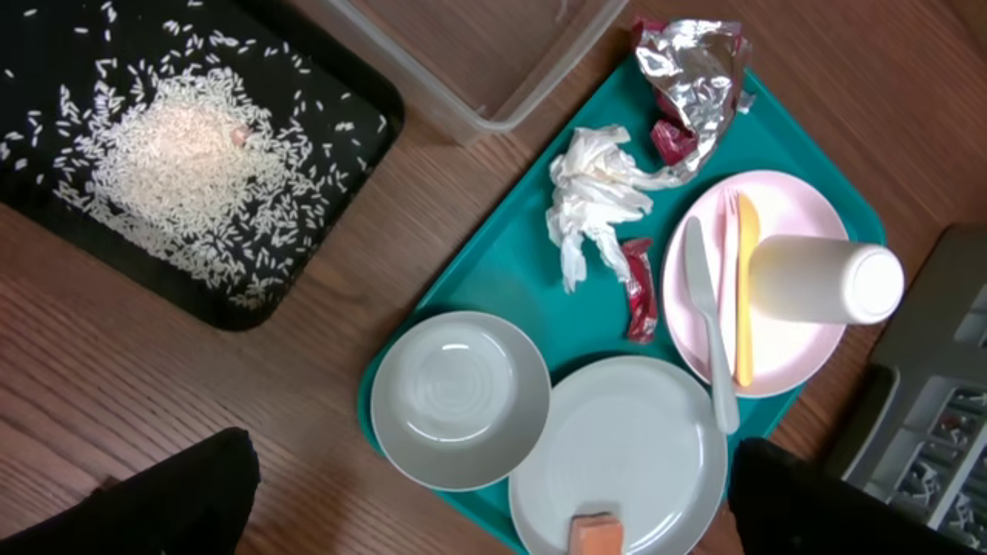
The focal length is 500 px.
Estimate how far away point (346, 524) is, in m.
0.366
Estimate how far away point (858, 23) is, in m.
0.451
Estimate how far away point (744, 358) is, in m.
0.419
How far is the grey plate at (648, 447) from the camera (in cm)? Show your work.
True size ≈ 13.5 cm
Edges: (618, 356), (618, 517)
Size in the image = 517 − 356 = 161 px
Depth = focal length × true size ÷ size in the image = 500 × 13.5 ÷ 161 = 41.9 cm
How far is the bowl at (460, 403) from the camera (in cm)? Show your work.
True size ≈ 12.2 cm
Edges: (370, 401), (549, 401)
Size in the image = 549 − 370 = 179 px
Depth = focal length × true size ÷ size in the image = 500 × 12.2 ÷ 179 = 34.1 cm
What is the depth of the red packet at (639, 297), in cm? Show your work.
True size ≈ 8.2 cm
Edges: (636, 240), (643, 343)
Size in the image = √((643 − 636)² + (343 − 240)²) = 103 px
Depth = focal length × true size ÷ size in the image = 500 × 8.2 ÷ 103 = 39.8 cm
